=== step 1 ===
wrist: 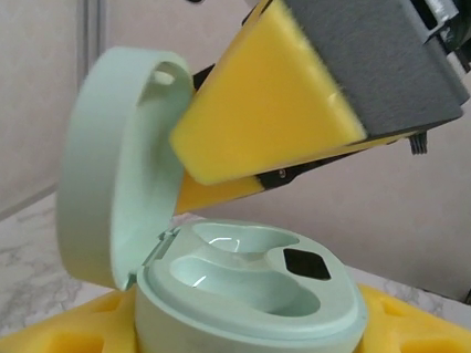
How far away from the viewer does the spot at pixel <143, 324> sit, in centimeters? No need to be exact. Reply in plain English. 7 centimetres, roughly.
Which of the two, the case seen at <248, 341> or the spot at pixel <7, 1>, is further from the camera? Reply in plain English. That would be the spot at pixel <7, 1>.
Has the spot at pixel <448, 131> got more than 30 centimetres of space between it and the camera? yes
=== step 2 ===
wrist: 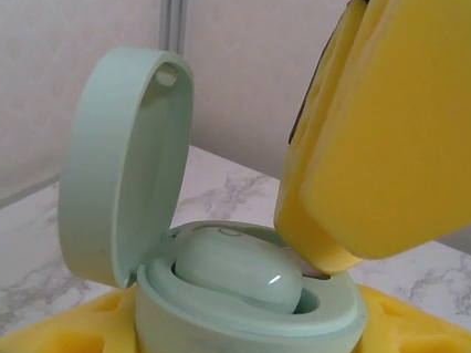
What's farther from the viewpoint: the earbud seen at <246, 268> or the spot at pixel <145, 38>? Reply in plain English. The spot at pixel <145, 38>, I'd say.
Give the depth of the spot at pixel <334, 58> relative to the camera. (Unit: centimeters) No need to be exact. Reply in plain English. It's 9 centimetres away.
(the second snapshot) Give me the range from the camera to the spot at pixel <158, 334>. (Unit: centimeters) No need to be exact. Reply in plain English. It's about 7 centimetres away.
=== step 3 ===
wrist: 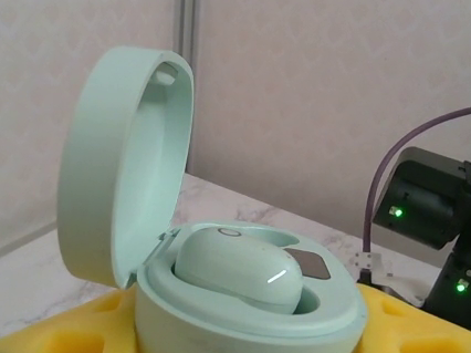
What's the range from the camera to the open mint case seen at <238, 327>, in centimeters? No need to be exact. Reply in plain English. 7 centimetres.
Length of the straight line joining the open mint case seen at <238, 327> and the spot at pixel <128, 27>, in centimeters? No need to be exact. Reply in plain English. Straight line: 71 centimetres.
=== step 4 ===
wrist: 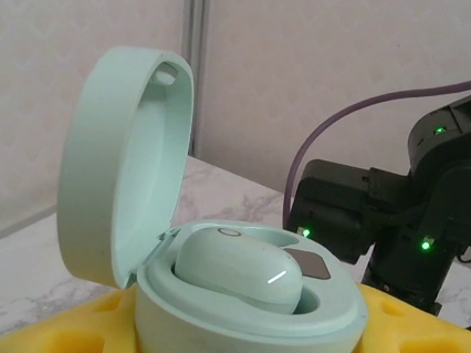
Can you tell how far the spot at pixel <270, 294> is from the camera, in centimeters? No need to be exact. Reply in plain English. About 7 centimetres.
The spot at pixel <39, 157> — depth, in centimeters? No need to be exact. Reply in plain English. Maybe 63 centimetres.
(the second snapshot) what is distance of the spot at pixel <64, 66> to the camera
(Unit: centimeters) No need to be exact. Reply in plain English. About 64 centimetres from the camera.
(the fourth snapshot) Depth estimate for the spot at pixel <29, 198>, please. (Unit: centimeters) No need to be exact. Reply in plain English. Somewhere near 65 centimetres.
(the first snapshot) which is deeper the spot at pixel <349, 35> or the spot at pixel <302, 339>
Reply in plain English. It's the spot at pixel <349, 35>.
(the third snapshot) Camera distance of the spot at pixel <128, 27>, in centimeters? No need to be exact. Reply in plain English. It's about 71 centimetres away.
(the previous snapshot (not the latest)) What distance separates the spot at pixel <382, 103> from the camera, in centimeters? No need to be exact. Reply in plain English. About 69 centimetres from the camera.
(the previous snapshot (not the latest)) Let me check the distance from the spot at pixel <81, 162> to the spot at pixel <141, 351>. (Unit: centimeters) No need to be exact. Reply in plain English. It's about 3 centimetres.
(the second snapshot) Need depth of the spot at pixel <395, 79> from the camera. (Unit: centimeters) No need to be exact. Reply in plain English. I'd say 5 centimetres.
